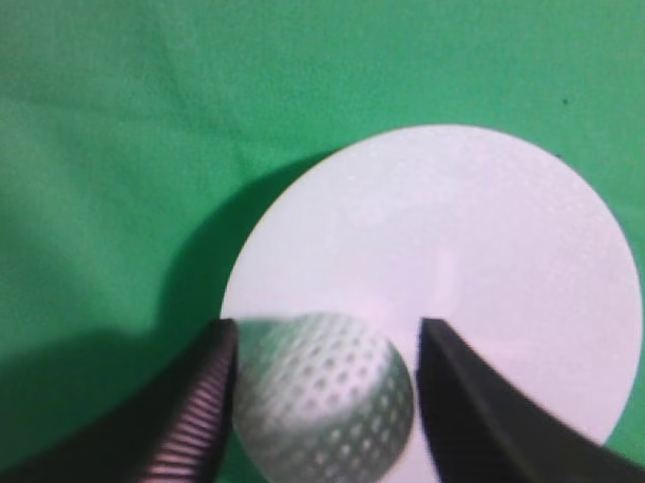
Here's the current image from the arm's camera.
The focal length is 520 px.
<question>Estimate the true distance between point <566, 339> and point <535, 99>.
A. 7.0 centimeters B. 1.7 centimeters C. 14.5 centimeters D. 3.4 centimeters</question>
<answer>A</answer>
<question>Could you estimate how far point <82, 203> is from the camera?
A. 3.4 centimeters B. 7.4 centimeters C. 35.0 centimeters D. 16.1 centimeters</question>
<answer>D</answer>
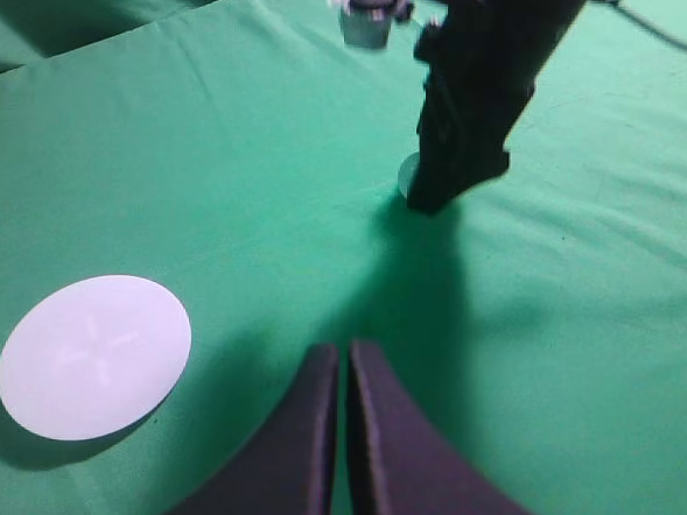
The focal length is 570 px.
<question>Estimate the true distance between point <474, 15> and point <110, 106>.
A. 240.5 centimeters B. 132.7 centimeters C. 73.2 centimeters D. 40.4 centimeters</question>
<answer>D</answer>
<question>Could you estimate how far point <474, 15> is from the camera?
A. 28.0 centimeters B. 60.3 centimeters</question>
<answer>A</answer>
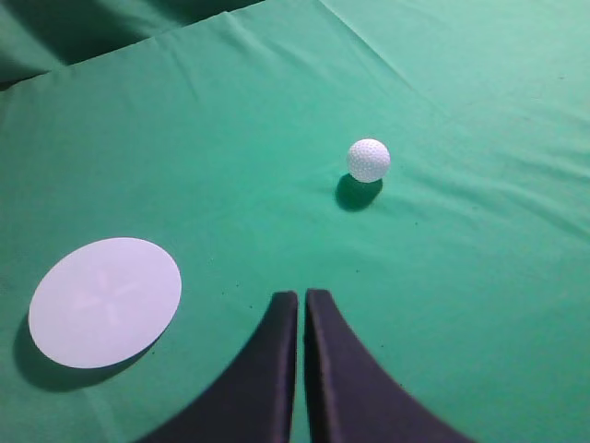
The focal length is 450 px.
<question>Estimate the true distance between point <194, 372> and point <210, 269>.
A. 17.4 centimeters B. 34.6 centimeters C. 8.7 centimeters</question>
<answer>C</answer>
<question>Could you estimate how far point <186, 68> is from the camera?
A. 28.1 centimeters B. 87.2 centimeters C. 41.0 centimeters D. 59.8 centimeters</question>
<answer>D</answer>
